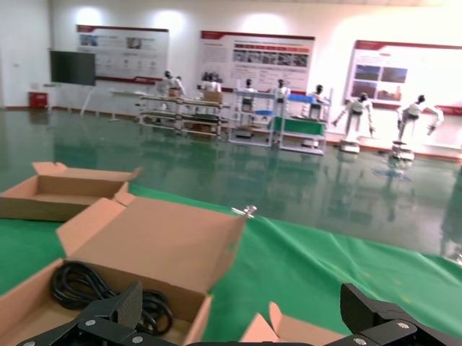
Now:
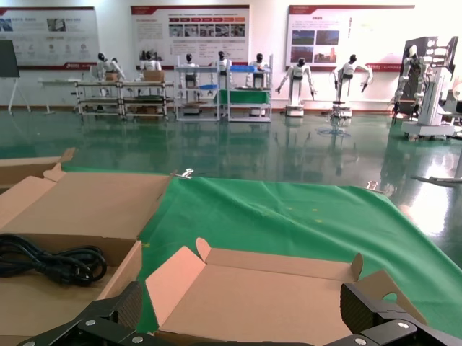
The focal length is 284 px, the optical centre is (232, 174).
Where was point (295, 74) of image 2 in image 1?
[355, 109]
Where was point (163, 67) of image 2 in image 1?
[223, 89]
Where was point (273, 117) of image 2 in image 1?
[326, 150]
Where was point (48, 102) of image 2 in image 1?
[115, 110]
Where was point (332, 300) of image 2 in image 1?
out of view
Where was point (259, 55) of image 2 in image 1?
[319, 86]
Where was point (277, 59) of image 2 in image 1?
[337, 92]
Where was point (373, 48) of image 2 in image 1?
[445, 90]
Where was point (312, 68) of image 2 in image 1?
[373, 104]
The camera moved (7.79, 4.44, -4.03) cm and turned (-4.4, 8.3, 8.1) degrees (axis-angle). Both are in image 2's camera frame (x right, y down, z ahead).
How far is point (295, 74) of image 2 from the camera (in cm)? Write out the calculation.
Same point in image 1: (355, 109)
Lens distortion: small
Corrected for the turn = (355, 109) rotated by (4.4, -8.3, -8.1) degrees = (300, 76)
Parallax in x = 300 - 295 = 5 px, too small to triangulate
Depth ≈ 506.5 cm
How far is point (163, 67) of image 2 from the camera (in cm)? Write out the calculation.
Same point in image 1: (223, 89)
Lens distortion: small
Corrected for the turn = (223, 89) rotated by (4.4, -8.3, -8.1) degrees = (167, 68)
Parallax in x = 167 - 163 = 4 px, too small to triangulate
Depth ≈ 605.2 cm
